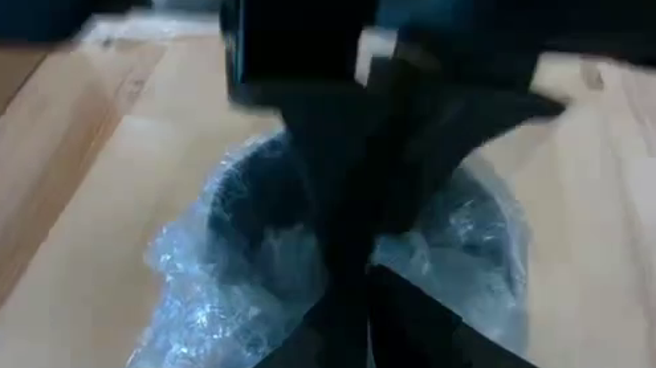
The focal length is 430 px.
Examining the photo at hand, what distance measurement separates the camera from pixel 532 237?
240mm

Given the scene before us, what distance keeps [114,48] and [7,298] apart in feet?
0.624

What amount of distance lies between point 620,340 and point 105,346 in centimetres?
24.7

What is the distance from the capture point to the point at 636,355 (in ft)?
0.666

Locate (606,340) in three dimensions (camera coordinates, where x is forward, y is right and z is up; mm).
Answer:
(206, 138, -78)

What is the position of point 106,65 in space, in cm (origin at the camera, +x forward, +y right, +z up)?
(30.1, -15.4, 8.2)

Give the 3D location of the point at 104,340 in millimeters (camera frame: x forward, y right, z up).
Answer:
(189, -102, -71)

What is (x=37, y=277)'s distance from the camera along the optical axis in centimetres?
20.5

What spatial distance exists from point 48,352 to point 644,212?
330 millimetres

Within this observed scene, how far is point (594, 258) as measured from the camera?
0.770 ft

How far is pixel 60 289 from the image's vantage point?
0.664 ft

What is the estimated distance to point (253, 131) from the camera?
27.3 centimetres

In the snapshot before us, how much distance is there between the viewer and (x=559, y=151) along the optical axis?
0.283 metres

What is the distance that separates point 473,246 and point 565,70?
0.277 metres

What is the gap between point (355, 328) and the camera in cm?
7.0

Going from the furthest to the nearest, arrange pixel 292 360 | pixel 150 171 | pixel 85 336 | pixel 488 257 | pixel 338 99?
pixel 150 171 > pixel 85 336 > pixel 488 257 > pixel 338 99 > pixel 292 360

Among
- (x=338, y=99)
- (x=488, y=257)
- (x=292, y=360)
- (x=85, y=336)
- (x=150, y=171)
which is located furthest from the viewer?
(x=150, y=171)

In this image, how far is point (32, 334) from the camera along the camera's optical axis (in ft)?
0.620

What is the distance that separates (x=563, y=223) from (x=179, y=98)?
0.252 meters

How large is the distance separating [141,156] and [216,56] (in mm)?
102

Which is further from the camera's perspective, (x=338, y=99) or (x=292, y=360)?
(x=338, y=99)

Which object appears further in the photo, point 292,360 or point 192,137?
point 192,137
